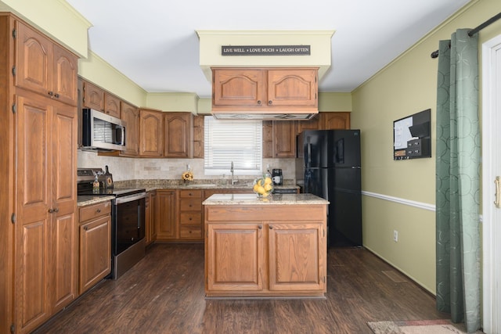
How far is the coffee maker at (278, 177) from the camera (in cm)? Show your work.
Endpoints: (277, 168), (277, 185)
Real size ≈ 30.2 cm
Size in the image = 185 - 168 = 17 px
Focal length ≈ 280 px
Distance from the camera = focal length · real size / size in the image = 280 · 30.2 / 17 = 497.4 cm
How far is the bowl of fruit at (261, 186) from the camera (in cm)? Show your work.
Endpoints: (264, 174), (264, 197)
Real size ≈ 22.2 cm
Size in the image = 197 - 174 = 23 px
Distance from the camera = focal length · real size / size in the image = 280 · 22.2 / 23 = 270.3 cm
